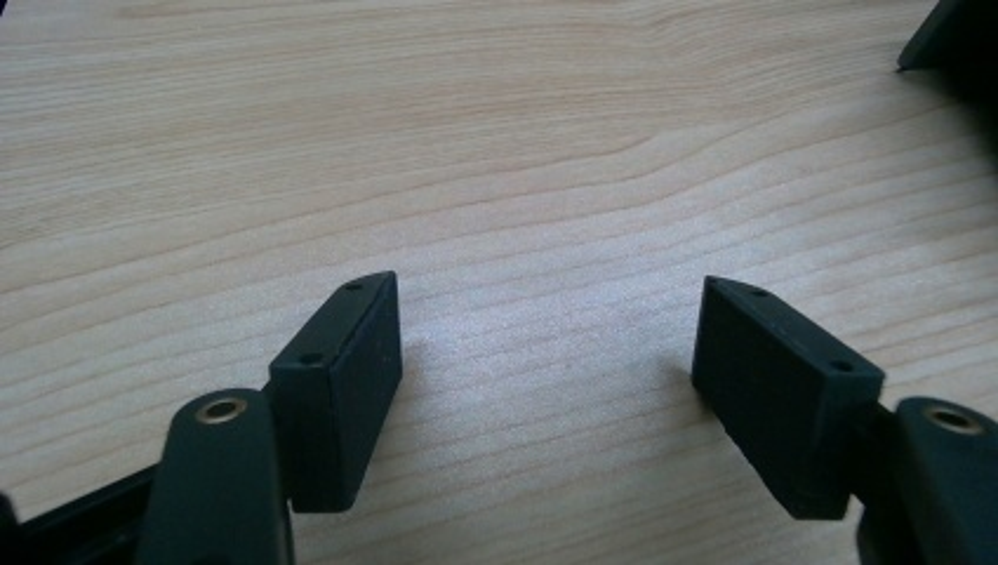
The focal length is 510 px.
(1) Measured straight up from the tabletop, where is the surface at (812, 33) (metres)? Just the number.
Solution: 0.000
